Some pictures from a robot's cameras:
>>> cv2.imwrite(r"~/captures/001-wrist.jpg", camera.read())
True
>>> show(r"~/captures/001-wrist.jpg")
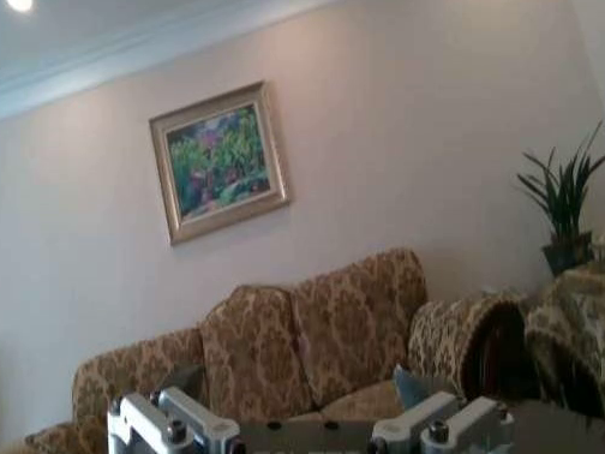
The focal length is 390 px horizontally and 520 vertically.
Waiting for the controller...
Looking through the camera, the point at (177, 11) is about 2.64 m away.
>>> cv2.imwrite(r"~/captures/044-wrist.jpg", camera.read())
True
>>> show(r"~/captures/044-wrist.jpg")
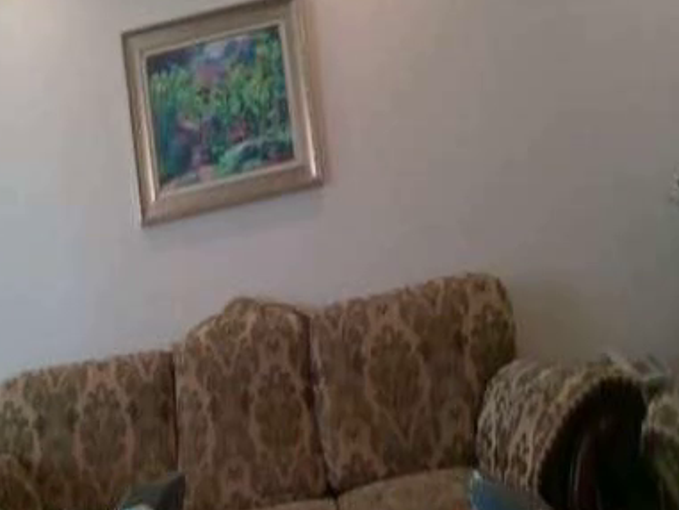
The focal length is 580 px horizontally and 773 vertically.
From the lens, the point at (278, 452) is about 2.08 m away.
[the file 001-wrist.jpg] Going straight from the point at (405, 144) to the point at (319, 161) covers 0.58 m.
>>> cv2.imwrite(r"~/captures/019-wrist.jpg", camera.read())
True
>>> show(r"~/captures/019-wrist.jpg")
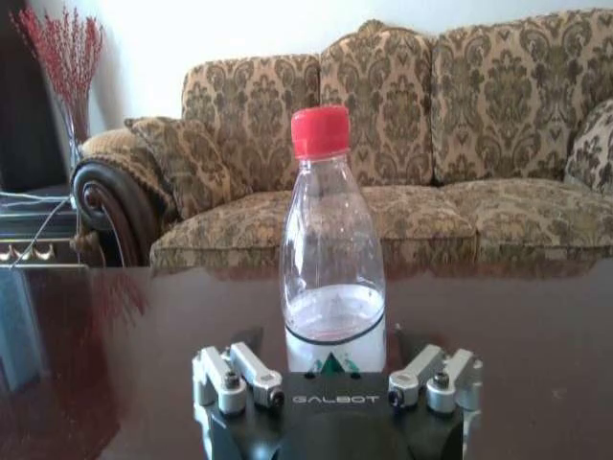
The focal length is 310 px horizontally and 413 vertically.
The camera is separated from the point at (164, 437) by 0.31 m.
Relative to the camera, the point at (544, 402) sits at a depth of 0.31 m.
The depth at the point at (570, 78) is 1.29 m.
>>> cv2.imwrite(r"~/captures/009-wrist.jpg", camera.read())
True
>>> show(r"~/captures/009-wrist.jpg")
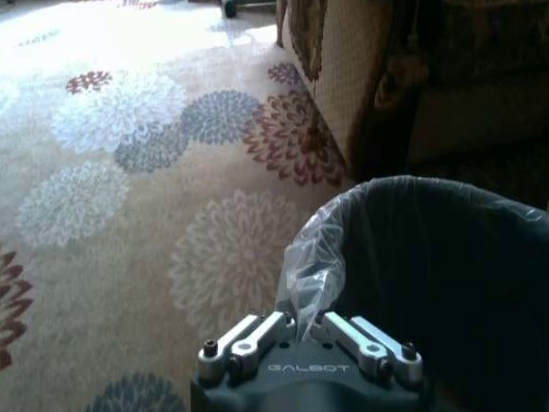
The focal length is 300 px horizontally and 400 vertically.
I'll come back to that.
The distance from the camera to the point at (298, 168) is 1.17 m.
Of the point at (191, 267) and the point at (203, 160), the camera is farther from the point at (203, 160).
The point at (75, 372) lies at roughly 0.71 m from the camera.
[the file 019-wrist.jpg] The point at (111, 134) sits 1.69 m from the camera.
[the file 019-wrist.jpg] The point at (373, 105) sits 1.47 m from the camera.
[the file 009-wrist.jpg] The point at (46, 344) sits 0.75 m from the camera.
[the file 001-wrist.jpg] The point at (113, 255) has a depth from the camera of 2.46 m.
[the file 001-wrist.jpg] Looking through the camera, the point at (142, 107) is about 2.61 m away.
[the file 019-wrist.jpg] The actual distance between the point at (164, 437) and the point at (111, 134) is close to 1.76 m.
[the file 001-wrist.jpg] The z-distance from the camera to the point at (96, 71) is 2.61 m.
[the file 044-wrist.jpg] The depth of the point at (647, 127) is 2.61 m.
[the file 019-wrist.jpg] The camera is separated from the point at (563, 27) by 1.30 m.
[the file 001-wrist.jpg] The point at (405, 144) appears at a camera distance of 2.70 m.
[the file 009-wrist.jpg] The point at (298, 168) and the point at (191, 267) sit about 0.51 m from each other.
